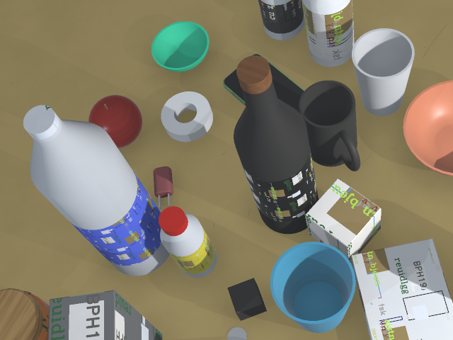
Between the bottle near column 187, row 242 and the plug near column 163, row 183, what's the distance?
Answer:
15.3 centimetres.
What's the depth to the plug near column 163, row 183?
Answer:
91.9 centimetres.
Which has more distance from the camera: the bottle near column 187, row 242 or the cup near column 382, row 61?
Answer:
The cup.
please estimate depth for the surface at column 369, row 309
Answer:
78.7 centimetres.
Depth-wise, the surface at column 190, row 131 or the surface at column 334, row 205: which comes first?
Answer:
The surface at column 334, row 205.
